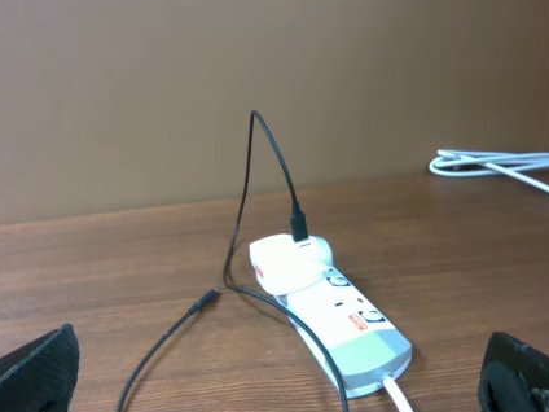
Q1. What's the z-distance of pixel [376, 395] from the camera?
A1. 11.7 inches

Q2. Can you tell me which is farther away, pixel [534, 105] or pixel [251, 13]?
A2. pixel [534, 105]

Q3. Which one's further back, pixel [245, 62] or pixel [170, 290]?
A3. pixel [245, 62]

Q4. Depth order question: does pixel [337, 231] come after pixel [80, 360] going away from the camera?
A4. yes

